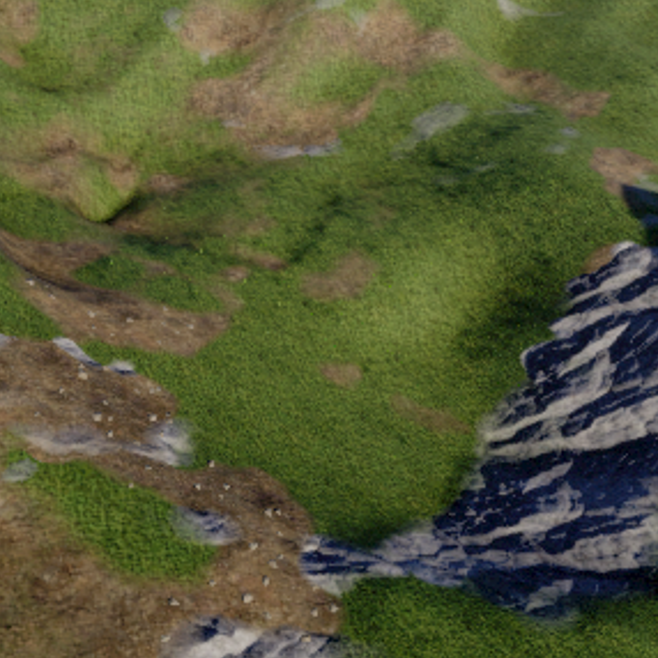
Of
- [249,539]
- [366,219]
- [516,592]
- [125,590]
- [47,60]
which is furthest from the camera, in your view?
[47,60]

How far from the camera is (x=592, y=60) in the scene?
172 feet

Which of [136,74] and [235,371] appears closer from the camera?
[235,371]

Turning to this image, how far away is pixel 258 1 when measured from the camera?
163ft

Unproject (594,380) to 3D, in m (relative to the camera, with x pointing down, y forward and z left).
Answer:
(2.27, 32.51, -10.53)

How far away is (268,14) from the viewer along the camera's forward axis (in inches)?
1933

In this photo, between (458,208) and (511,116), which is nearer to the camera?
(458,208)

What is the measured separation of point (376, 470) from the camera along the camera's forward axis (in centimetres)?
2739

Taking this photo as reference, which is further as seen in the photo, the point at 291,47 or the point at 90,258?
the point at 291,47

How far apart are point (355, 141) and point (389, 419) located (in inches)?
829

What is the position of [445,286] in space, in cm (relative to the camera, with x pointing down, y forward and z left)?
(-192, 3737, -528)

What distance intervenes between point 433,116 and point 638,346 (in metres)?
20.4

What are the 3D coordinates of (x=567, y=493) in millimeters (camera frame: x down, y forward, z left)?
(5910, 27506, -8112)

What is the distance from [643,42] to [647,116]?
27.6 ft

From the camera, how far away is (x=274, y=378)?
96.6 ft

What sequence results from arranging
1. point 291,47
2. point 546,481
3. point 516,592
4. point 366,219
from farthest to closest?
point 291,47, point 366,219, point 546,481, point 516,592

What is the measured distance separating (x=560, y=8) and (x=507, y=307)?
1207 inches

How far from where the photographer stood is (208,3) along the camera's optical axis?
158 ft

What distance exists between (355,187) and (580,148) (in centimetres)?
1227

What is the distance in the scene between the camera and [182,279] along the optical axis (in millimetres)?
32599

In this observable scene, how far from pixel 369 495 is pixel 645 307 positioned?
16.1 metres

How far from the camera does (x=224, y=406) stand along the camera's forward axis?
87.5 ft

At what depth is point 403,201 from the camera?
4153 cm
